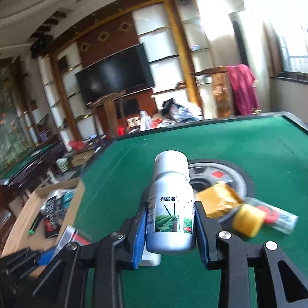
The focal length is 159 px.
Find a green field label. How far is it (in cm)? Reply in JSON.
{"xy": [171, 208], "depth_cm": 9.9}
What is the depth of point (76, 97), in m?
2.264
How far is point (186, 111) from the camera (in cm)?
182.7
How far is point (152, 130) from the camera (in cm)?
70.8
